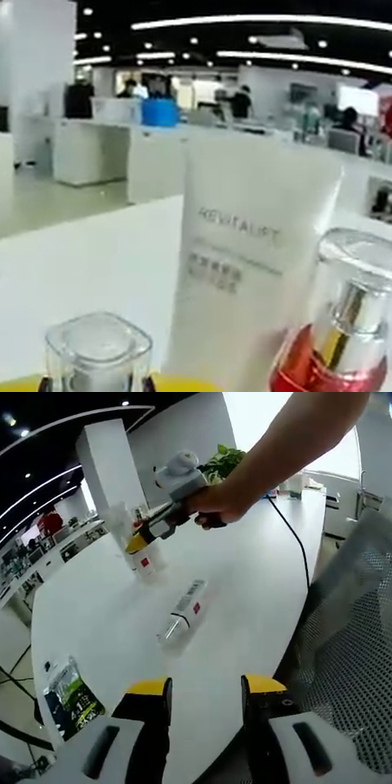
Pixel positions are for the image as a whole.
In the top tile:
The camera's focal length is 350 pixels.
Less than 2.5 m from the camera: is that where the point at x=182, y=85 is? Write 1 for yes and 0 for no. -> 0
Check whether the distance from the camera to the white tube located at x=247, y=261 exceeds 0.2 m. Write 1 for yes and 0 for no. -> 0
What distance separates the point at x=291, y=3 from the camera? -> about 4.26 m
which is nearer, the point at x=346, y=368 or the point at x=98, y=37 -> the point at x=346, y=368
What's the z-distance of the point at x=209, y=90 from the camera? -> about 5.74 m
